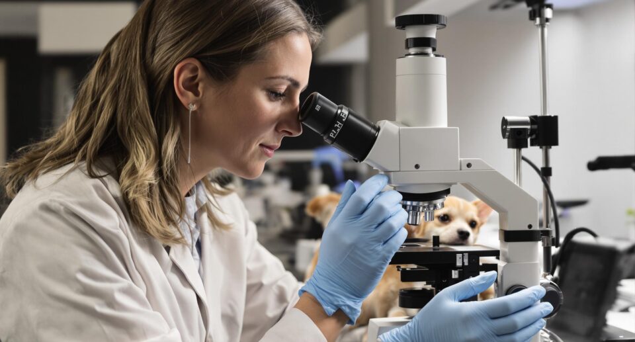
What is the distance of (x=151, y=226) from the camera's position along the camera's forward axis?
103cm

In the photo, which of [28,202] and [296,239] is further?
[296,239]

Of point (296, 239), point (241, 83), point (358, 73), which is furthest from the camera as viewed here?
point (358, 73)

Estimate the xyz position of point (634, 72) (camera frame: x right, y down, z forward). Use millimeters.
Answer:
(805, -250, 1535)

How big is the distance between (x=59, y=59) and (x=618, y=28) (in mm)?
3725

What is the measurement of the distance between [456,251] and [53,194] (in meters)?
0.64

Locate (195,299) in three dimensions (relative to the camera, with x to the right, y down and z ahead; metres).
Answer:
(-0.23, 0.24, 1.14)

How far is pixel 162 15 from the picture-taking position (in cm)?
108

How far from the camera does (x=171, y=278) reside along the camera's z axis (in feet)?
3.64

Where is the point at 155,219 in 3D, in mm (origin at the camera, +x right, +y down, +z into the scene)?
(-281, 84, 1047)

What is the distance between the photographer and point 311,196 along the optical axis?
3.52m

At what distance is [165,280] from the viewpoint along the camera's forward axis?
1074 mm

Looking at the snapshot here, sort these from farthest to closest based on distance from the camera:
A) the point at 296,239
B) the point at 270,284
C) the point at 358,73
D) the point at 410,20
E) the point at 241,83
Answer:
the point at 358,73 > the point at 296,239 > the point at 270,284 > the point at 241,83 > the point at 410,20

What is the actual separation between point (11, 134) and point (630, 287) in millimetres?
5927

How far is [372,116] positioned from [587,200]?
713 millimetres

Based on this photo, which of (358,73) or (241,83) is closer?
(241,83)

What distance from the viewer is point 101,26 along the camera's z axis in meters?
4.28

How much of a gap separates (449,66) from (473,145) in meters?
0.27

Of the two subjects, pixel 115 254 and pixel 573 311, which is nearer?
pixel 115 254

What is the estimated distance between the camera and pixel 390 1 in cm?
197

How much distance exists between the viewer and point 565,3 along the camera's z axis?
5.27 feet

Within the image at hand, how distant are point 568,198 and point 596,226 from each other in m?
0.17

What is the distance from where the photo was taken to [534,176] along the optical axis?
121cm
